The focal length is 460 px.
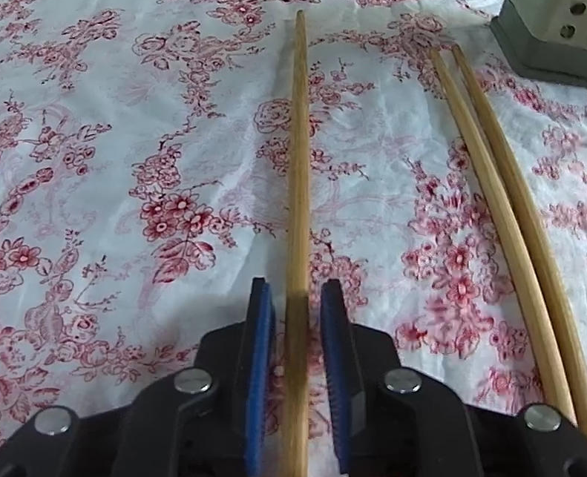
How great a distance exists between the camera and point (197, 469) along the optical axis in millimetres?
70

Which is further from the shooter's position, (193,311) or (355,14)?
(355,14)

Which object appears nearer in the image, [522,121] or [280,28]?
[522,121]

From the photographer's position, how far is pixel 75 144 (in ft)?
0.54

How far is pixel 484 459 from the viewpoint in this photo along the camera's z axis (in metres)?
0.07

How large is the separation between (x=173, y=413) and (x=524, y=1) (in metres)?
0.24

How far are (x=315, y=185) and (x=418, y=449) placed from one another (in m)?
0.11

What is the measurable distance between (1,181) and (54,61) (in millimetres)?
79

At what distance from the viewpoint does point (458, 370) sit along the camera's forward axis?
126 millimetres

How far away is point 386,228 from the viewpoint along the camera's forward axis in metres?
0.15

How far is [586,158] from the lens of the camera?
175mm

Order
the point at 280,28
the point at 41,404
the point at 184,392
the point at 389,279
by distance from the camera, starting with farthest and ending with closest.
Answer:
the point at 280,28, the point at 389,279, the point at 41,404, the point at 184,392

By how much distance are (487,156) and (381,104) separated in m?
0.05

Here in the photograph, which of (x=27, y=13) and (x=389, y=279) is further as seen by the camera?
(x=27, y=13)

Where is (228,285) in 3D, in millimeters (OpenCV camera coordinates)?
(-20, 15, 138)

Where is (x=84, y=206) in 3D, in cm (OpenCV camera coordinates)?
(-7.4, -1.0, 15.0)

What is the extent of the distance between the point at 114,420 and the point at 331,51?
0.18 meters

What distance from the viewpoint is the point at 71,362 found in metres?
0.12

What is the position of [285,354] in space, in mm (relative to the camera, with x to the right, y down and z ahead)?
(-2, 32, 125)

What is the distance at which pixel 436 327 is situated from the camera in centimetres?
13.3

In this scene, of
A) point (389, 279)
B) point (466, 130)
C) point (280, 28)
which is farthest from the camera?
point (280, 28)

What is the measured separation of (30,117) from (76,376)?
0.12 meters

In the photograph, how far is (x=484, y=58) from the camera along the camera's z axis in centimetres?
21.1
